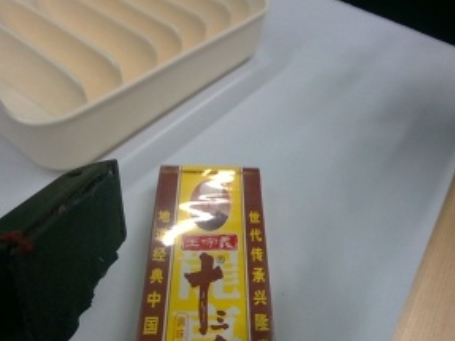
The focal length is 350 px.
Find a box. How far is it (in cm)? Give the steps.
Location: (206, 295)
Opposite edges: (148, 259), (267, 259)
Span in pixels = 267 - 148 = 119 px
True span ≈ 5.7 cm
Distance from the camera = focal length * true span / span in pixels = 350 * 5.7 / 119 = 16.8 cm
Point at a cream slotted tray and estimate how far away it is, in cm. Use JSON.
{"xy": [73, 51], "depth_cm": 21.0}
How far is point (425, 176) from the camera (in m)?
0.26
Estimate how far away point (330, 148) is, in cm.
26.5
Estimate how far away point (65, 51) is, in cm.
21.4
